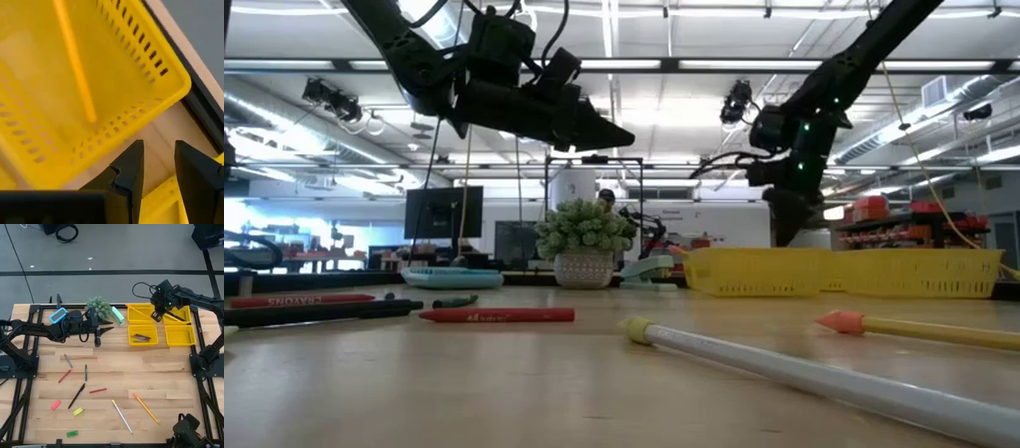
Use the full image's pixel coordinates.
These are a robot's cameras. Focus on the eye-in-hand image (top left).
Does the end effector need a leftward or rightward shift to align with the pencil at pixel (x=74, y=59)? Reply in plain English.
It's left for the pencil at pixel (x=74, y=59).

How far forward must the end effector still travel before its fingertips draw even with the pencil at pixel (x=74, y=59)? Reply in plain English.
About 72 mm along the axis.

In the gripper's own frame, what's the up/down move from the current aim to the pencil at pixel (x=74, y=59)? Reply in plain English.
About 39 mm up.

